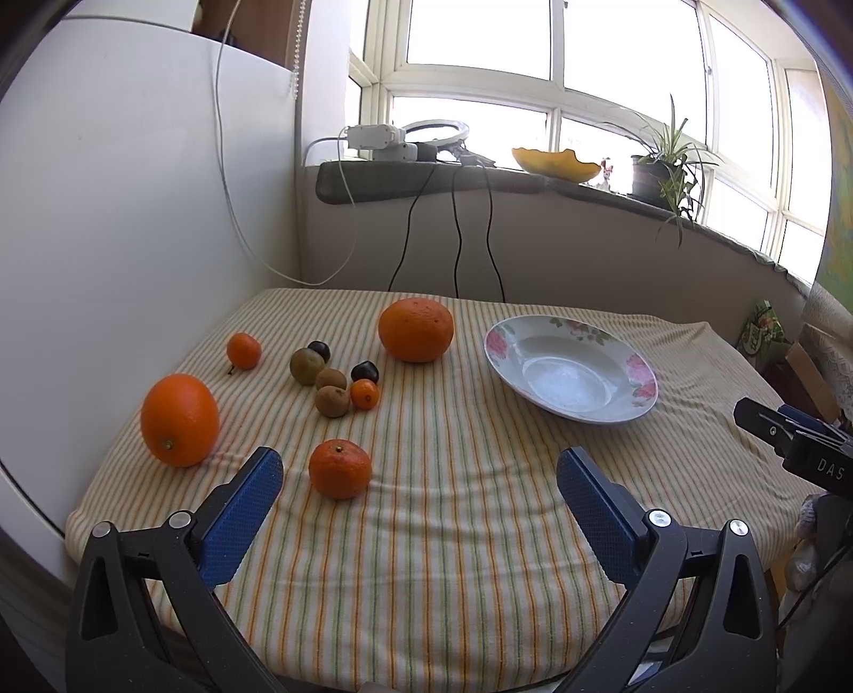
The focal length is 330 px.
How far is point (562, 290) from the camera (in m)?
0.61
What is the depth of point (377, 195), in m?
0.54
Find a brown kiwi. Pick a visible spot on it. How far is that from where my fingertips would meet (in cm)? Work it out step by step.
Where the fingertips would meet: at (421, 439), depth: about 13.1 cm
Brown kiwi: at (330, 400), depth: about 25.0 cm
Ahead = object depth - fingertip depth = 25.0 - 13.1 = 11.9 cm
Right of the fingertips: about -7.2 cm
Down from the fingertips: about 0.2 cm
Straight-line distance = sqrt(ahead^2 + right^2 + down^2) = sqrt(11.9^2 + (-7.2)^2 + 0.2^2) = 13.9 cm
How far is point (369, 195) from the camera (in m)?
0.54
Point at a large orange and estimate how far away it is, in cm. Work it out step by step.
Pixel: (416, 328)
Opposite edges: (378, 330), (453, 330)
Size in pixels = 453 - 378 = 75 px
True size: about 7.4 cm
Distance = focal length * true size / size in pixels = 330 * 7.4 / 75 = 32.6 cm
